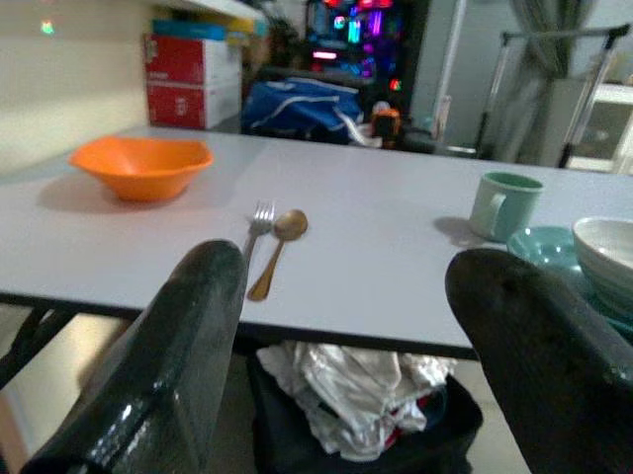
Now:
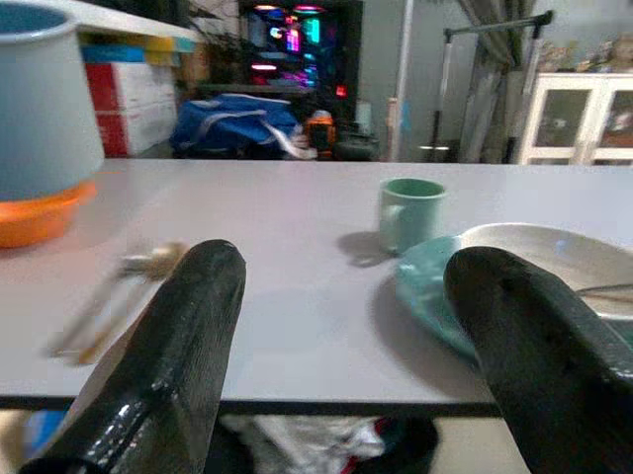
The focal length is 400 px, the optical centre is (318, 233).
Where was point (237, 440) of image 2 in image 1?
[293, 402]
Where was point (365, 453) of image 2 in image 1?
[409, 427]
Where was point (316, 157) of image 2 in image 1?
[381, 146]
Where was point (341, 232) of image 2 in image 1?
[435, 215]
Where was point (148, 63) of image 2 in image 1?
[227, 42]
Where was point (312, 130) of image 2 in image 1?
[377, 120]
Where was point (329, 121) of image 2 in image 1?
[396, 114]
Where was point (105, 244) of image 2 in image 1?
[228, 205]
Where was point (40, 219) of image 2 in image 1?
[178, 177]
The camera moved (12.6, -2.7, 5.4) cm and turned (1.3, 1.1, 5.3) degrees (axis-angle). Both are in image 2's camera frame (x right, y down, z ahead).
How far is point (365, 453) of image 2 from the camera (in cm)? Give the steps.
Match in image 1: (409, 427)
Lens distortion: small
Corrected for the turn = (409, 427) rotated by (-1.3, -1.1, -5.3) degrees = (420, 428)
Disparity in x = 420 - 365 = 55 px
Pixels from centre = 420 - 318 = 102 px
Depth = (focal length × move right - pixels from centre × move ahead) / disparity = (400 × 12.6 - 102 × 5.4) / 55 = (5040 - 550.8) / 55 = 4489.2 / 55 = 81.6 cm
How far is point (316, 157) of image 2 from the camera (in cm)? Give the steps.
Match in image 1: (381, 146)
Lens distortion: small
Corrected for the turn = (381, 146) rotated by (-1.3, -1.1, -5.3) degrees = (365, 151)
Disparity in x = 365 - 316 = 49 px
Pixels from centre = 365 - 318 = 47 px
Depth = (focal length × move right - pixels from centre × move ahead) / disparity = (400 × 12.6 - 47 × 5.4) / 49 = (5040 - 253.8) / 49 = 4786.2 / 49 = 97.7 cm
